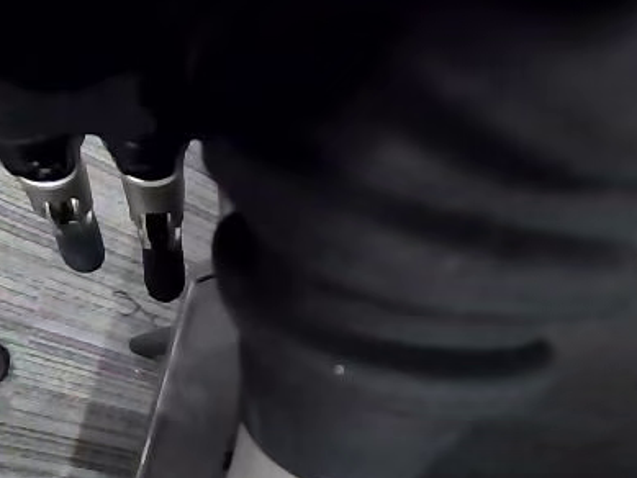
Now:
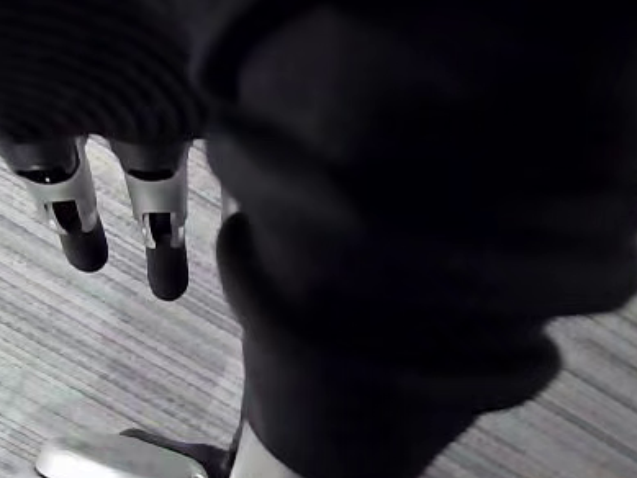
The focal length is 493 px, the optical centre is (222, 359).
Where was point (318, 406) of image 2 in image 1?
on the gripper
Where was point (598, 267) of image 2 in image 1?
on the gripper
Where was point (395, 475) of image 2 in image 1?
on the gripper
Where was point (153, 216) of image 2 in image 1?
on the gripper
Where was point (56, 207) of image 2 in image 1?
on the gripper
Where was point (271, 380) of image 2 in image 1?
on the gripper
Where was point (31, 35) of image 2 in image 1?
on the gripper
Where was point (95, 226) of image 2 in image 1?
on the gripper
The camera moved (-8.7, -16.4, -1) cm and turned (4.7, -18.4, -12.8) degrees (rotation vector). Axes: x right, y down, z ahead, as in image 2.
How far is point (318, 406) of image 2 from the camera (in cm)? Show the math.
In image 1: it moves with the camera, so can't triangulate
Estimated depth: about 7.5 cm
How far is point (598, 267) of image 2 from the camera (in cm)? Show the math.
In image 1: it moves with the camera, so can't triangulate
Estimated depth: about 5.7 cm
